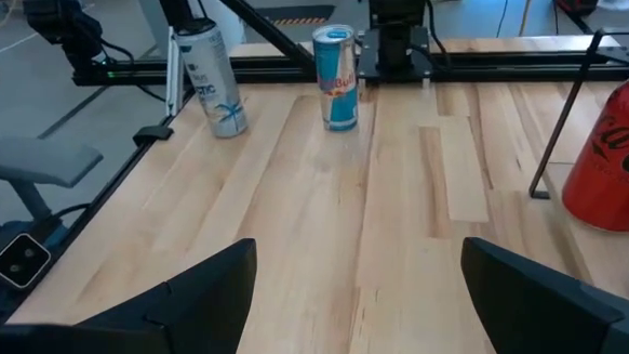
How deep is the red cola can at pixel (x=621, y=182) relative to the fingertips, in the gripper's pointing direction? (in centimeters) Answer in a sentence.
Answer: Along the gripper's pointing direction, the red cola can at pixel (x=621, y=182) lies ahead of the fingertips by 15.0 cm.
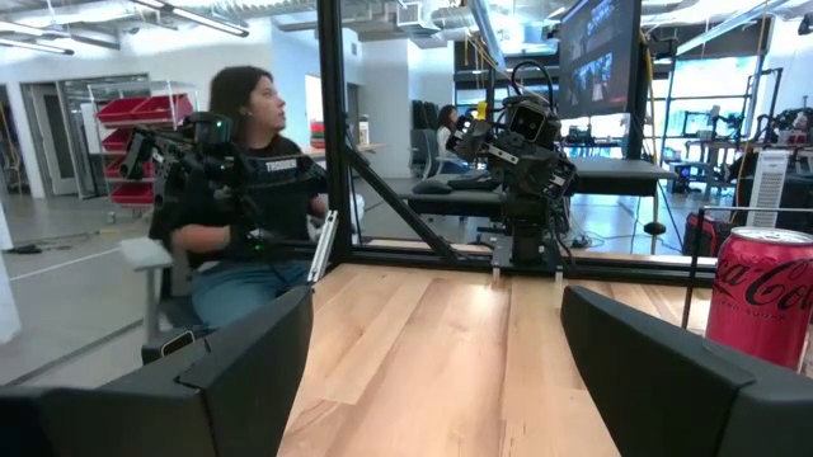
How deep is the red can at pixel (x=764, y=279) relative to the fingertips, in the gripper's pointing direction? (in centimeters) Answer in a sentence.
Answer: Along the gripper's pointing direction, the red can at pixel (x=764, y=279) lies ahead of the fingertips by 20.4 cm.
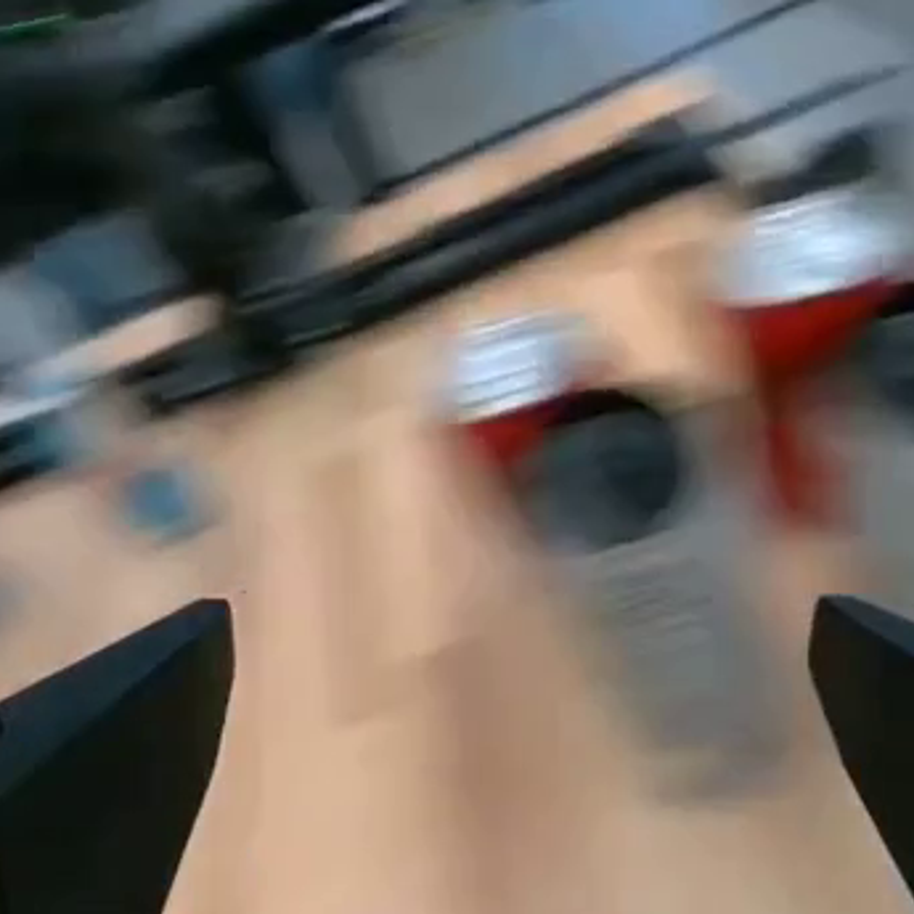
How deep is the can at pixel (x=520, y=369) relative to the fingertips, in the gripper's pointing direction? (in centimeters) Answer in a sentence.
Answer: Along the gripper's pointing direction, the can at pixel (x=520, y=369) lies ahead of the fingertips by 20.2 cm.
